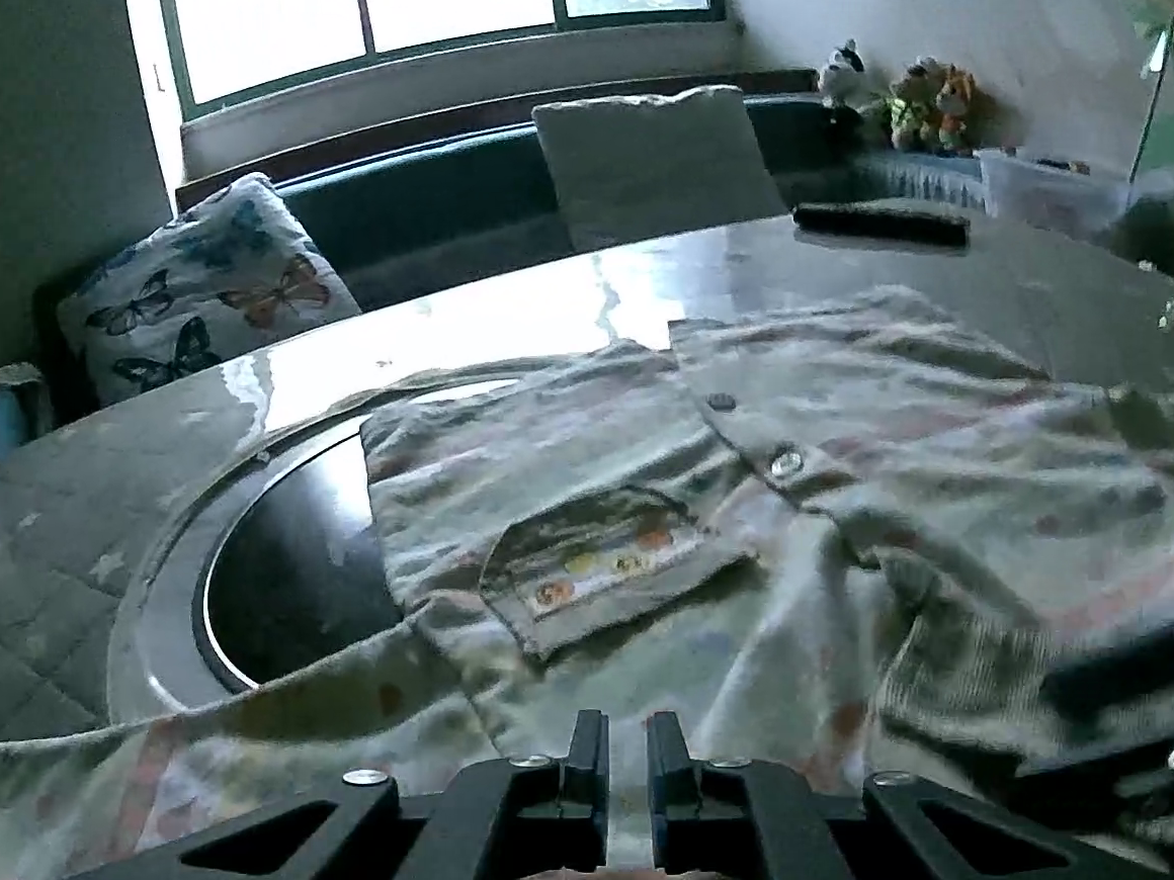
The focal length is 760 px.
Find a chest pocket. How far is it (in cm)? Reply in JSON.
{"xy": [604, 559], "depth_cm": 26.2}
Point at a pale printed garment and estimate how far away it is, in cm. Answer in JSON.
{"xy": [829, 536], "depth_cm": 22.9}
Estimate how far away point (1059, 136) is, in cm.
144.9
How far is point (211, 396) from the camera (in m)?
0.48
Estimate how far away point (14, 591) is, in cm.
30.1
